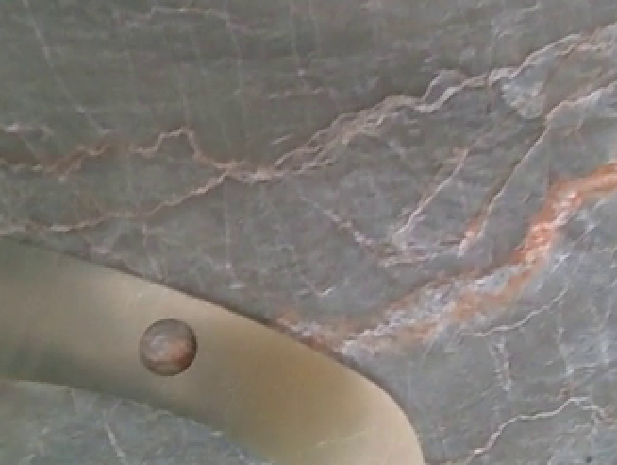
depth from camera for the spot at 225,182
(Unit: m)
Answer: approx. 0.122 m
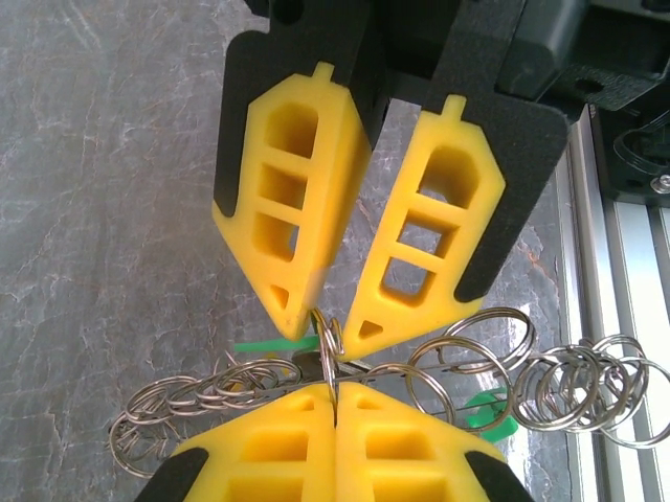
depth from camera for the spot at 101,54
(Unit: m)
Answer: approx. 0.380 m
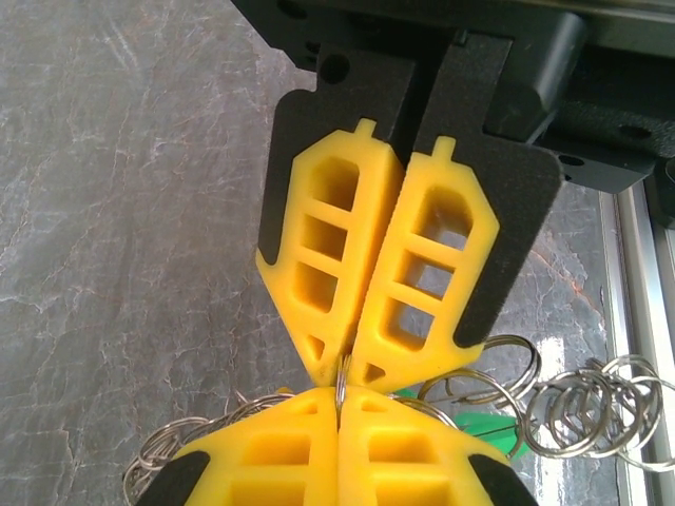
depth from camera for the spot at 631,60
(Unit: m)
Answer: approx. 0.080 m
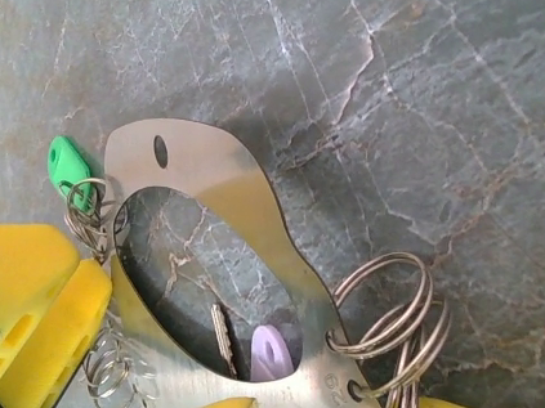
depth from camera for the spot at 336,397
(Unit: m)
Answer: approx. 0.111 m
